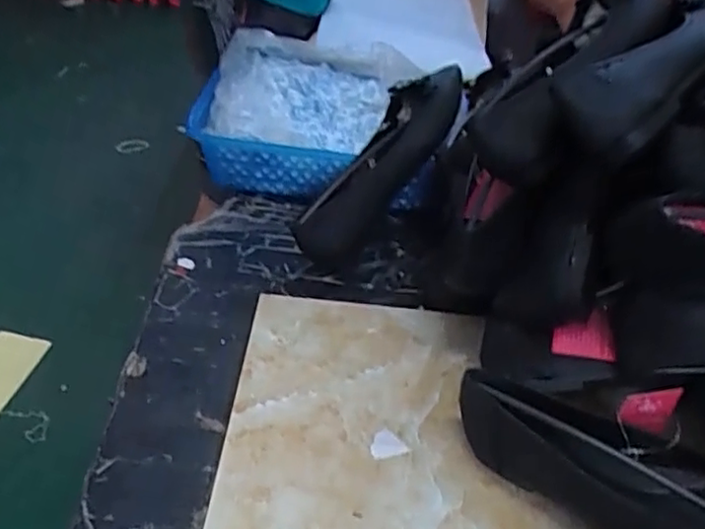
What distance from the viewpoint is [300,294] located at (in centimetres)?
64.8

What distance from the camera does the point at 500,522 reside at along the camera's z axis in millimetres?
459

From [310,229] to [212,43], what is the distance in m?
0.504

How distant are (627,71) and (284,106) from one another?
1.379 ft

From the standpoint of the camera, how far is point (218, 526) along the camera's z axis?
17.05 inches

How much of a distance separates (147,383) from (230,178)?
0.315m

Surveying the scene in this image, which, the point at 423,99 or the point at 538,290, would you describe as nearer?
the point at 538,290

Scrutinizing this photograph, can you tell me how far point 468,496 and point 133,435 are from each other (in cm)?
25.1

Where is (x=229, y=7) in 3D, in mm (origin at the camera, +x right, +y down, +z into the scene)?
(-173, -361, 939)

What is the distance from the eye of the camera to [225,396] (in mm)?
534

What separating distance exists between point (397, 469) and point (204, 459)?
141mm

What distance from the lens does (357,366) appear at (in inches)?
22.30

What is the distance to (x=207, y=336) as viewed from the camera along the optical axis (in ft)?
1.935

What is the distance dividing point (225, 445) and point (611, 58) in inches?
15.70

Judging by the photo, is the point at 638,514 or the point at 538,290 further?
the point at 538,290

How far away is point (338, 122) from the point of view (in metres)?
0.830

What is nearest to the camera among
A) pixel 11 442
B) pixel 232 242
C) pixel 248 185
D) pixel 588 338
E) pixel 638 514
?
pixel 638 514

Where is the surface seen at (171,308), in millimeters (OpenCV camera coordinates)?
(-167, 40, 616)

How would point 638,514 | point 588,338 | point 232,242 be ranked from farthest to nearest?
point 232,242
point 588,338
point 638,514

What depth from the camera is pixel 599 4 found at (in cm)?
61.1

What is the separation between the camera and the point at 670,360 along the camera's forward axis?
47.0 centimetres

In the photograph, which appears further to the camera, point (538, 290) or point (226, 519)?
point (538, 290)

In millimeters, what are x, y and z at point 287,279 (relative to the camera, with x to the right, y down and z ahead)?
(-65, 15, 665)
